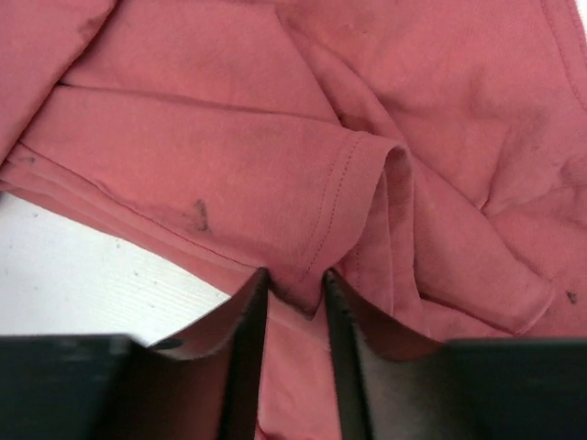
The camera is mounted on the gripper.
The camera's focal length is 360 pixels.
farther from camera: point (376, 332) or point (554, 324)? point (554, 324)
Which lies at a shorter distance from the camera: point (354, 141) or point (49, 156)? point (354, 141)
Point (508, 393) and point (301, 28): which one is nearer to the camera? point (508, 393)
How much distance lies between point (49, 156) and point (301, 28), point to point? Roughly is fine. 15 centimetres
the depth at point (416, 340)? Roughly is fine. 8 centimetres
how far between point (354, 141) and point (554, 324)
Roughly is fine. 13 centimetres
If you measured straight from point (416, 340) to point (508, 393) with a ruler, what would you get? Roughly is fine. 5 centimetres
